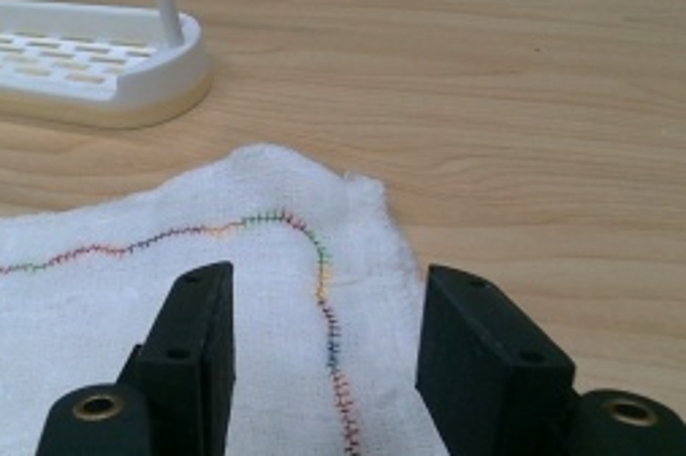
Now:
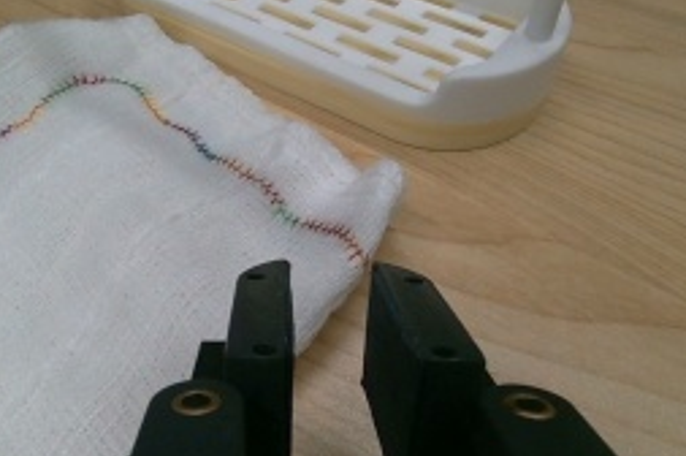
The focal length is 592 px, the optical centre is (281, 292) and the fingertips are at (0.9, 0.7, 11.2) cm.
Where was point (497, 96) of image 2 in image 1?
[159, 82]
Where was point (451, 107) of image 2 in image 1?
[129, 94]
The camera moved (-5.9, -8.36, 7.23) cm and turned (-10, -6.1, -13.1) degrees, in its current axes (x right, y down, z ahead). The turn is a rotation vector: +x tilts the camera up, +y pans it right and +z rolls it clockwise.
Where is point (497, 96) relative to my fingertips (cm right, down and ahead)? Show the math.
Match in image 1: (159, 82)
Lens distortion: small
With the camera's turn undone = (159, 82) rotated by (10, 6.1, 13.1) degrees = (282, -56)
Disparity in x = 282 - 497 = -215 px
Pixels from centre = 282 - 281 = 1 px
Depth = (focal length * move right - pixels from centre * move ahead) / disparity = (592 * (-5.9) - 1 * 7.23) / (-215) = (-3492.8 - 7.23) / (-215) = -3500.03 / (-215) = 16.3 cm
Right of the camera = (x - centre x) * depth / focal length = (497 - 281) * 16.3 / 592 = 5.9 cm
Down from the camera = (y - centre y) * depth / focal length = (96 - 292) * 16.3 / 592 = -5.4 cm
Offset = (right, down, depth) - fingertips = (5.9, -5.4, 16.3) - (0.9, 0.7, 11.2) = (5.0, -6.1, 5.1) cm
Would closing now pinch that exact spot? no
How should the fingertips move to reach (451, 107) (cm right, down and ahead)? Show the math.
Match in image 1: (129, 94)
Lens distortion: small
With the camera's turn undone = (129, 94) rotated by (10, 6.1, 13.1) degrees = (248, -49)
Disparity in x = 248 - 451 = -203 px
Pixels from centre = 248 - 281 = -33 px
Depth = (focal length * move right - pixels from centre * move ahead) / disparity = (592 * (-5.9) - (-33) * 7.23) / (-203) = (-3492.8 - (-238.59)) / (-203) = -3254.21 / (-203) = 16.0 cm
Right of the camera = (x - centre x) * depth / focal length = (451 - 281) * 16.0 / 592 = 4.6 cm
Down from the camera = (y - centre y) * depth / focal length = (107 - 292) * 16.0 / 592 = -5.0 cm
Offset = (right, down, depth) - fingertips = (4.6, -5.0, 16.0) - (0.9, 0.7, 11.2) = (3.7, -5.7, 4.8) cm
Would closing now pinch that exact spot? no
